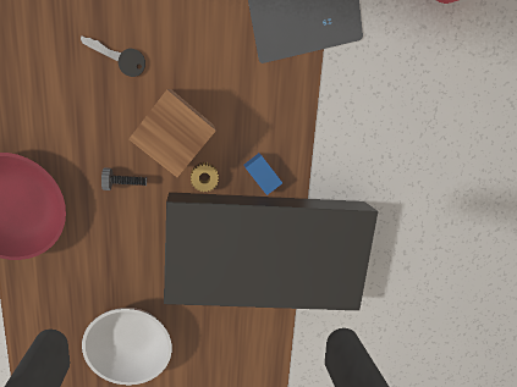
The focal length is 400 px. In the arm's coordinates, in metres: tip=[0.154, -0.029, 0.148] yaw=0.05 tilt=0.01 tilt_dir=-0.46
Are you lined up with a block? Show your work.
Block: pixel (172, 132)
Where the gripper would land: (197, 186)
Gap right in the picture ≈ -0.019 m
Gap up in the picture ≈ 0.050 m
Picture right, in the arm's axes = (cos(yaw), sin(yaw)) = (cos(0.05), sin(0.05)) = (0.999, 0.050)
Picture up, in the arm's axes = (-sin(yaw), cos(yaw)) = (-0.050, 0.999)
Move = gap right · picture right + gap up · picture up = -0.019 · (0.999, 0.050) + 0.050 · (-0.050, 0.999) = (-0.021, 0.049) m
Target = tip + move = (0.154, -0.029) + (-0.021, 0.049) = (0.133, 0.020) m
Distance to move = √((-0.021)² + 0.049²) = 0.053 m
Lined up (within 0.02 m)? 0.053 ≥ 0.02, so no
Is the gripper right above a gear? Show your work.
Gear: pixel (204, 170)
Where the gripper would land: (197, 186)
Gap right in the picture ≈ 0.006 m
Gap up in the picture ≈ 0.015 m
Picture right, in the arm's axes = (cos(yaw), sin(yaw)) = (cos(0.05), sin(0.05)) = (0.999, 0.050)
Picture up, in the arm's axes = (-sin(yaw), cos(yaw)) = (-0.050, 0.999)
Move = gap right · picture right + gap up · picture up = 0.006 · (0.999, 0.050) + 0.015 · (-0.050, 0.999) = (0.005, 0.015) m
Target = tip + move = (0.154, -0.029) + (0.005, 0.015) = (0.159, -0.014) m
Distance to move = √(0.005² + 0.015²) = 0.016 m
Lined up (within 0.02 m)? 0.016 < 0.02, so yes
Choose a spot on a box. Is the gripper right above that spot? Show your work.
Box: pixel (267, 252)
Where the gripper would land: (197, 186)
Gap right in the picture ≈ 0.059 m
Gap up in the picture ≈ -0.053 m
Picture right, in the arm's axes = (cos(yaw), sin(yaw)) = (cos(0.05), sin(0.05)) = (0.999, 0.050)
Picture up, in the arm's axes = (-sin(yaw), cos(yaw)) = (-0.050, 0.999)
Move = gap right · picture right + gap up · picture up = 0.059 · (0.999, 0.050) + (-0.053) · (-0.050, 0.999) = (0.062, -0.050) m
Target = tip + move = (0.154, -0.029) + (0.062, -0.050) = (0.216, -0.079) m
Distance to move = √(0.062² + (-0.050)²) = 0.080 m
Lined up (within 0.02 m)? 0.080 ≥ 0.02, so no
